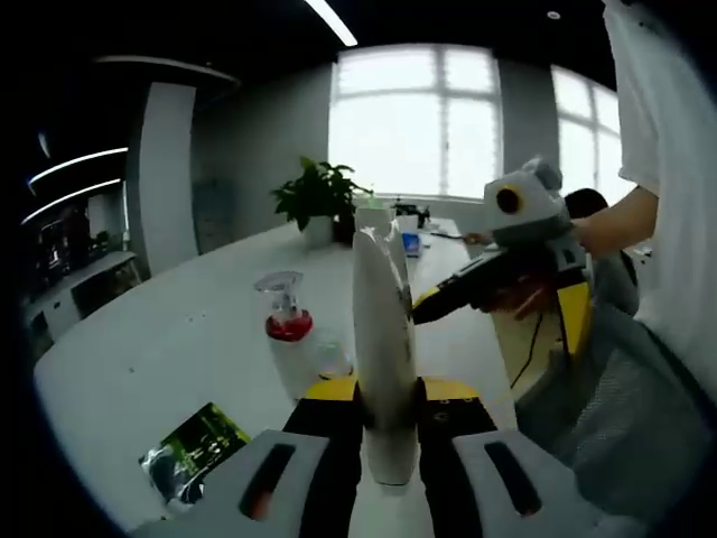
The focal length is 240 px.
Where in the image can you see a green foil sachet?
(196, 443)

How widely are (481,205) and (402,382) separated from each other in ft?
7.287

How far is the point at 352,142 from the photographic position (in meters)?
2.049

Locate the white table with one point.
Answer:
(168, 336)

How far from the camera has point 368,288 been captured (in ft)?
0.302

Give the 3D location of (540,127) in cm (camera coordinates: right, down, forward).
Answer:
(148.1, -139.1, 151.4)

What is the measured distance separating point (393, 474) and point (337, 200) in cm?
91.9

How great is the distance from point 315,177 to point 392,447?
0.953 meters

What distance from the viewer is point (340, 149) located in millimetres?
2091

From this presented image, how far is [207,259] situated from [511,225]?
1.079m

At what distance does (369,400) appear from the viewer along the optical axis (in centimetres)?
9.5

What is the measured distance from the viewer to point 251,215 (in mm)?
2435

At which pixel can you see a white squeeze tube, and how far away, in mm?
[383,336], 92 mm

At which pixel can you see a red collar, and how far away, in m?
(290, 336), 0.182 m

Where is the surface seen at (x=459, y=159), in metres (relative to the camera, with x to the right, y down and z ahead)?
(0.719, -1.075, 1.922)

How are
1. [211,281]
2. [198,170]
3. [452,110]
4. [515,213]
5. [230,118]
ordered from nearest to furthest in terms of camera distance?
[515,213] → [211,281] → [452,110] → [230,118] → [198,170]

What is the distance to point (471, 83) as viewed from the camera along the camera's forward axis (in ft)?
5.166

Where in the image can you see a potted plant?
(316, 201)

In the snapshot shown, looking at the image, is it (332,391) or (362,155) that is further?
(362,155)

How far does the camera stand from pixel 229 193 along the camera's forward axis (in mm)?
2367

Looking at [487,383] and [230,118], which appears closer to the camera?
[487,383]

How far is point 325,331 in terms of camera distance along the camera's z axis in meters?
0.399
